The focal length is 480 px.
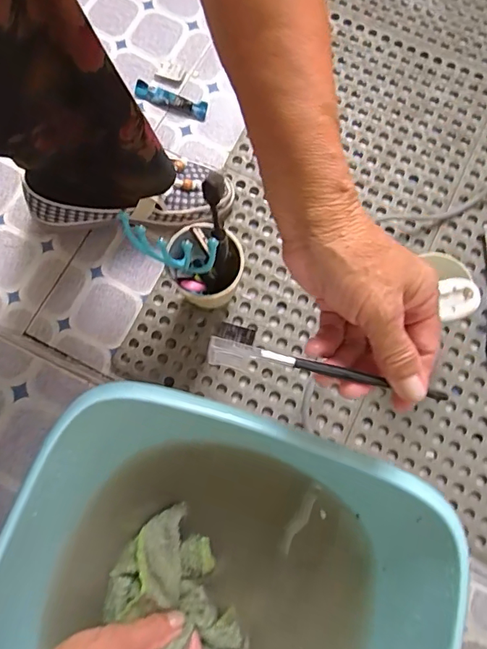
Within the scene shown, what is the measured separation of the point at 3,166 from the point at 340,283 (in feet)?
1.852

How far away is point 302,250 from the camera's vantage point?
279 mm

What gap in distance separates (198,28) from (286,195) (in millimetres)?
533

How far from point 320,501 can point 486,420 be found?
0.257 m

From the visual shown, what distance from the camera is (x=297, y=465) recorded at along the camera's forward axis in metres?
0.426

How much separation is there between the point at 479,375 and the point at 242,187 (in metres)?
0.372

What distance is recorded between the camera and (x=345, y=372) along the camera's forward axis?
0.285 metres

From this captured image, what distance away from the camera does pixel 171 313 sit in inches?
23.14

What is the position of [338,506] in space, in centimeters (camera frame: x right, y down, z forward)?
(8.2, 15.7, 42.5)

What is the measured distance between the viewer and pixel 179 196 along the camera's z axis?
566 mm

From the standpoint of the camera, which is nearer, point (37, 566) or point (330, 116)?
point (330, 116)

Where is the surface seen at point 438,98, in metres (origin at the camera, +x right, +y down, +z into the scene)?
(0.268, -0.312, 0.631)

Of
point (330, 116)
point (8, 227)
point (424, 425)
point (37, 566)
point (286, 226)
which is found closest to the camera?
point (330, 116)

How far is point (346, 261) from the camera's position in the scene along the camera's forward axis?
26.1 centimetres

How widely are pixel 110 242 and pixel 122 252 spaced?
0.021m

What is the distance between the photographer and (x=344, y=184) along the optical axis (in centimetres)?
25.6

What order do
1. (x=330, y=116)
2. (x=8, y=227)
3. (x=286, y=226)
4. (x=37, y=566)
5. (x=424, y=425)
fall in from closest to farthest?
(x=330, y=116) < (x=286, y=226) < (x=37, y=566) < (x=424, y=425) < (x=8, y=227)

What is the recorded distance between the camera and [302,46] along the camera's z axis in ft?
0.788

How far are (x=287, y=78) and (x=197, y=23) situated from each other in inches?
20.57

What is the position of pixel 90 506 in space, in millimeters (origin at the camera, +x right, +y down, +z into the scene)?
(-131, 155, 423)

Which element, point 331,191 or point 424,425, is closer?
point 331,191

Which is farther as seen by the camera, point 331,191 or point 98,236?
point 98,236

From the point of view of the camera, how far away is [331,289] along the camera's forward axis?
10.76 inches
